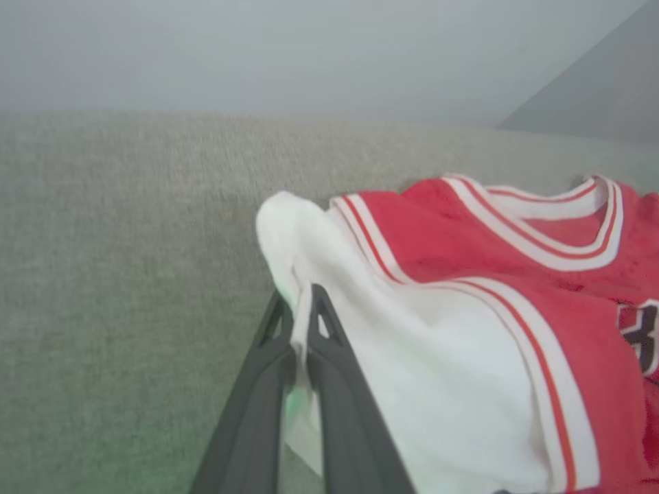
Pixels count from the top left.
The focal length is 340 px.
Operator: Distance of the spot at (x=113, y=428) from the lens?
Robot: 111 mm
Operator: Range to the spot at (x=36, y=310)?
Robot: 114 mm
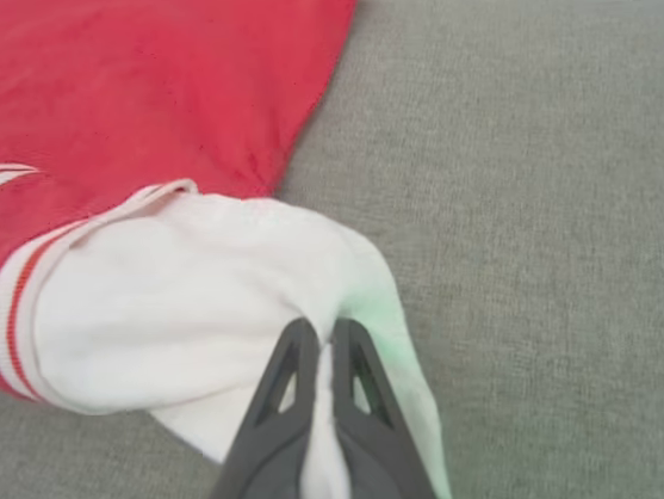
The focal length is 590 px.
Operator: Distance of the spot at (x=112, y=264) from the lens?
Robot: 126 mm
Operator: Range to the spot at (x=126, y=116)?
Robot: 226 mm
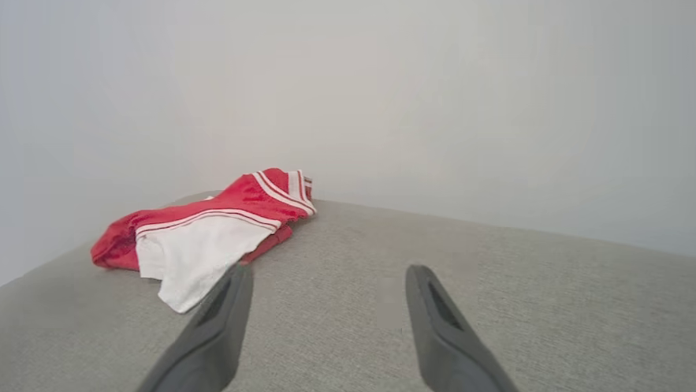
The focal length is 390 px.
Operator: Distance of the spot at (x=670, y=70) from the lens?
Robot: 434 mm
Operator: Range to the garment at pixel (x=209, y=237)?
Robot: 383 mm
